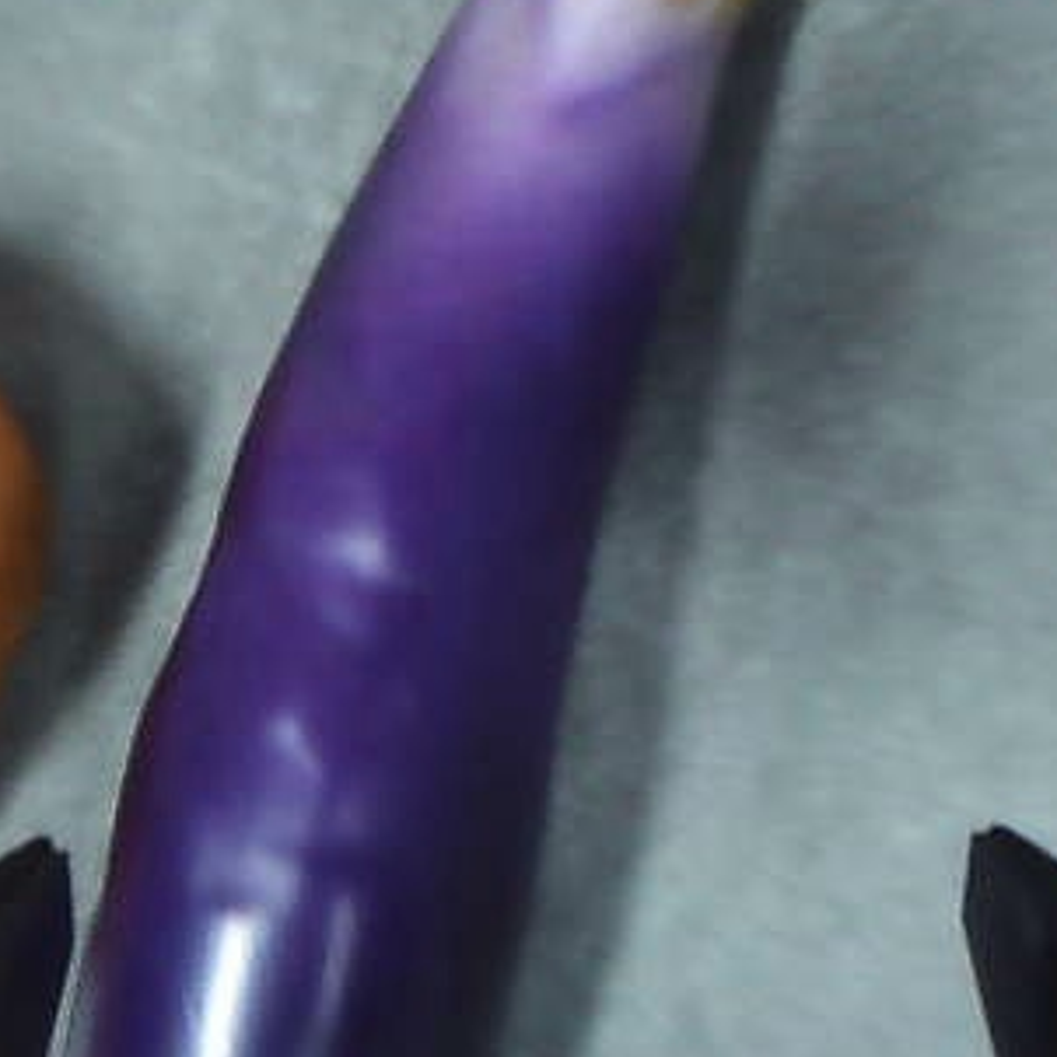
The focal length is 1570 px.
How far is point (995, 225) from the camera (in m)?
0.18
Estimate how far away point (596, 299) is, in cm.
15.6
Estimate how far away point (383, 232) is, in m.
0.16
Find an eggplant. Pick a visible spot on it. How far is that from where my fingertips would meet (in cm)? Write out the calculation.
Where the fingertips would meet: at (530, 885), depth ≈ 12.3 cm
Eggplant: at (330, 810), depth ≈ 14.5 cm
Ahead = object depth − fingertip depth = 14.5 − 12.3 = 2.2 cm
Right of the fingertips ≈ -1.8 cm
Down from the fingertips ≈ -0.2 cm
Straight-line distance = √(ahead² + right² + down²) = √(2.2² + (-1.8)² + (-0.2)²) = 2.8 cm
